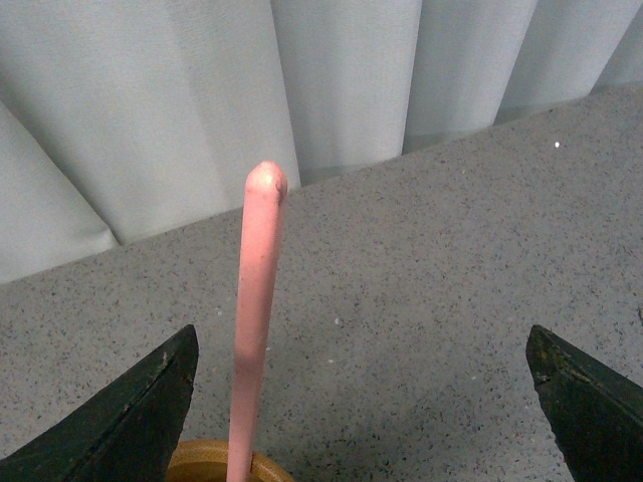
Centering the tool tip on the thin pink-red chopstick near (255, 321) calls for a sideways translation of 2 cm left.
